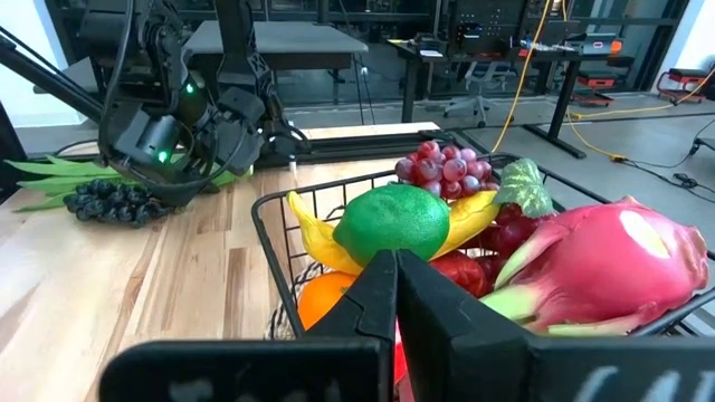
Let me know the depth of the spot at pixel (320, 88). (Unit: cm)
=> 344.6 cm
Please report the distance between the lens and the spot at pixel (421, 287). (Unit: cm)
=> 7.8 cm
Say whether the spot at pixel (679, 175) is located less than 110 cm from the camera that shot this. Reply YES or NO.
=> NO
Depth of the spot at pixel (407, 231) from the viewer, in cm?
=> 24.5 cm
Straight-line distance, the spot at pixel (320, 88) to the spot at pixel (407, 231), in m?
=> 3.409 m
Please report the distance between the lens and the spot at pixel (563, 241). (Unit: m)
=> 0.234 m
